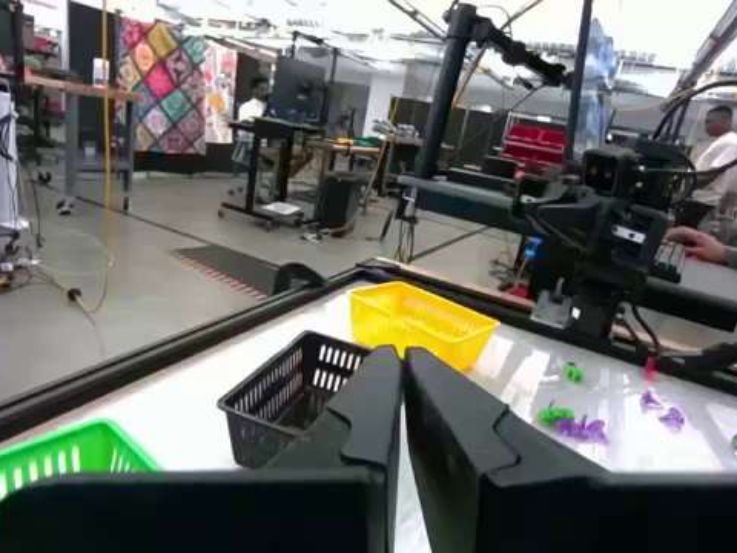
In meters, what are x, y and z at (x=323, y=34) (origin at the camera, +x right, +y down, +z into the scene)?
(-0.474, -2.510, 5.157)

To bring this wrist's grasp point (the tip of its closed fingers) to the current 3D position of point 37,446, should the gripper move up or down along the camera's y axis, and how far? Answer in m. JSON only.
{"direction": "down", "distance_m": 0.069}

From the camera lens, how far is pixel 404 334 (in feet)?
1.752

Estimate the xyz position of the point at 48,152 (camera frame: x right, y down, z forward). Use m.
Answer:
(-2.848, -1.099, 4.332)

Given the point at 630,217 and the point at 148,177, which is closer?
the point at 630,217

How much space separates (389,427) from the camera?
0.225 feet

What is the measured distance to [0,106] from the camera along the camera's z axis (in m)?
2.686

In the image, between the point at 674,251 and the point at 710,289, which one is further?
the point at 674,251

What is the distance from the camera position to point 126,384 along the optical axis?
422mm

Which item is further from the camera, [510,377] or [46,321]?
[46,321]

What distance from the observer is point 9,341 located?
2035 mm

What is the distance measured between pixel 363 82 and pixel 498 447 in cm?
559.0

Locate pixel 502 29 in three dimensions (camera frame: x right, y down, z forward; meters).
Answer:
(0.307, -0.565, 1.145)

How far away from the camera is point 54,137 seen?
4.264 meters

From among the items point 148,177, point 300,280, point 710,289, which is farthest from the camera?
point 148,177

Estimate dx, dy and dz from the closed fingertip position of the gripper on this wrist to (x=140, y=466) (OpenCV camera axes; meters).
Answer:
(-0.129, 0.081, 0.150)

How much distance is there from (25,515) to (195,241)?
400.7 centimetres

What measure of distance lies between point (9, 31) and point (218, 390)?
305.4 cm

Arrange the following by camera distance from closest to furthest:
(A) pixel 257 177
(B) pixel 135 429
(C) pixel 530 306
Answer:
(B) pixel 135 429 → (C) pixel 530 306 → (A) pixel 257 177

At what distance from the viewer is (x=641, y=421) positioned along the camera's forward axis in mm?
524

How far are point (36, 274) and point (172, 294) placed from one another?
762 millimetres

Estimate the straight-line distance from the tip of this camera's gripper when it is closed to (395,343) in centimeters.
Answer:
43.8

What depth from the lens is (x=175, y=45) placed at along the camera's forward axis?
212.57 inches

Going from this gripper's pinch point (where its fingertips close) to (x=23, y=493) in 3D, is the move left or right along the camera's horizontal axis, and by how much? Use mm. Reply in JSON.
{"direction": "left", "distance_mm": 32}

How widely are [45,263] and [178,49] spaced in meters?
3.512

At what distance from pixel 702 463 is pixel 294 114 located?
170.91 inches

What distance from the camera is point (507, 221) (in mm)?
1076
